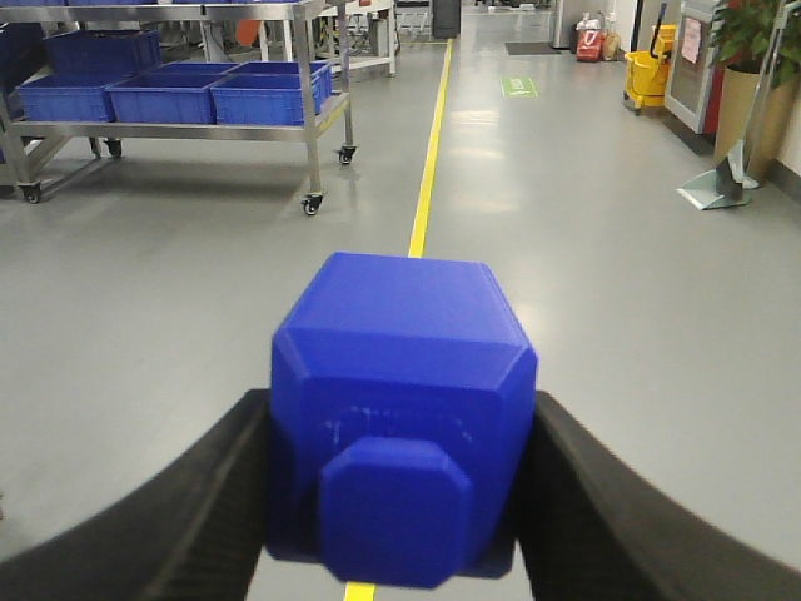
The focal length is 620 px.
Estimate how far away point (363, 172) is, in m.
3.31
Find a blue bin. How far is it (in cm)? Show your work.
Position in the image: (154, 97)
Opposite edges: (112, 98), (210, 98)
Size in the image = 210 - 112 = 98 px
Actual size ≈ 45.8 cm
Depth = focal length * actual size / size in the image = 620 * 45.8 / 98 = 289.8 cm
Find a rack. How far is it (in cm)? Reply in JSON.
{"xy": [23, 165], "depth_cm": 295.9}
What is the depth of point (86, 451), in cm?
153.1
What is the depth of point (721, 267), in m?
2.30
